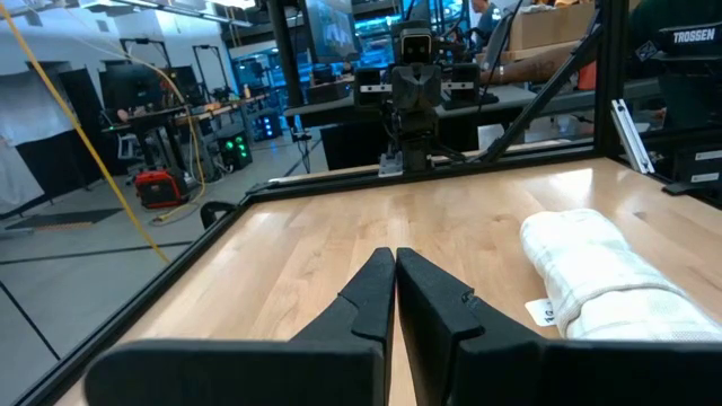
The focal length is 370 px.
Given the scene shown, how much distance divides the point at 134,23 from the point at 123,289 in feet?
12.817

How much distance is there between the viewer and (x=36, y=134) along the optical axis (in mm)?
4830

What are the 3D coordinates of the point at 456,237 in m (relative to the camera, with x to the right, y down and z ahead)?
(0.128, 0.041, 0.509)

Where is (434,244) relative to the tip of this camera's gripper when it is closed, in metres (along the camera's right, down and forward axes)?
(0.087, 0.031, 0.393)

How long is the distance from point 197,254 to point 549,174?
0.634 metres

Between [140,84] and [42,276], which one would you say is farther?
[140,84]

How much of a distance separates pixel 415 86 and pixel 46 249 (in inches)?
174.47

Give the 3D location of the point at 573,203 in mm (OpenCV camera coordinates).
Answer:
(313, -6, 544)

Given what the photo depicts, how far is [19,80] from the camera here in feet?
15.451

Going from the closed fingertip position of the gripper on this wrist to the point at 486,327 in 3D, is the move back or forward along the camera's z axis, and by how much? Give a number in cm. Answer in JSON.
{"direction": "back", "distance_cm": 4.8}

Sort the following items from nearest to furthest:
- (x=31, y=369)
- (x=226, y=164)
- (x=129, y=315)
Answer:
(x=129, y=315), (x=31, y=369), (x=226, y=164)

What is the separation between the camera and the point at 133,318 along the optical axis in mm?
450

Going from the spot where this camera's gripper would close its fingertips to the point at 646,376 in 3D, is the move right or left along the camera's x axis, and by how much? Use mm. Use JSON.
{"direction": "right", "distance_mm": 18}

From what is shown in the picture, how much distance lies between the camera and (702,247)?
1.285 ft

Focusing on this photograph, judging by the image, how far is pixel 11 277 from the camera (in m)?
3.044

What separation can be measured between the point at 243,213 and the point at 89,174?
6126 mm

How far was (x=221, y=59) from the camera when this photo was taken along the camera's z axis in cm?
495.0

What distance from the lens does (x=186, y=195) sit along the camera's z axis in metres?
4.273

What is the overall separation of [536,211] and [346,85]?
89.4 centimetres

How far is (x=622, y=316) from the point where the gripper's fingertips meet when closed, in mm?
208

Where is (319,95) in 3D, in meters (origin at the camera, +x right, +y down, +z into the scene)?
(-0.149, -0.378, 1.226)

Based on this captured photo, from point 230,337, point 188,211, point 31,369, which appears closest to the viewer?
point 230,337

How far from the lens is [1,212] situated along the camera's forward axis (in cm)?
442.9

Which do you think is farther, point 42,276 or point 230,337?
point 42,276

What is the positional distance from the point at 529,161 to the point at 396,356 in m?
0.549

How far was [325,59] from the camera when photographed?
1.124 meters

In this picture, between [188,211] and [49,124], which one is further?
[49,124]
